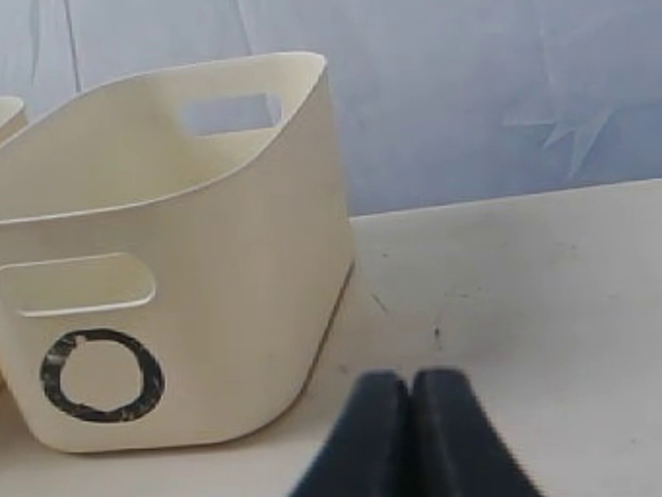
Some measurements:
| lens-to-spot at (457, 123) distance | 82.7 centimetres |
| lens-to-spot at (220, 183) distance | 44.6 centimetres |
| lens-to-spot at (136, 150) distance | 67.5 centimetres |
| lens-to-spot at (247, 296) distance | 47.8 centimetres |
| lens-to-spot at (620, 263) distance | 59.0 centimetres |
